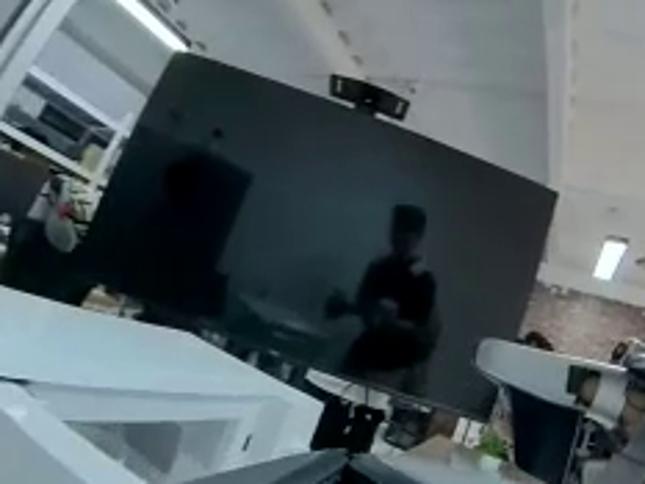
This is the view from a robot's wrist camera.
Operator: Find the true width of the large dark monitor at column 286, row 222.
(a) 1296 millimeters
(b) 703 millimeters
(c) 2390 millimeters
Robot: (b) 703 millimeters
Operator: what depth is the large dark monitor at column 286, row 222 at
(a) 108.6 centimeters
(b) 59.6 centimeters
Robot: (a) 108.6 centimeters
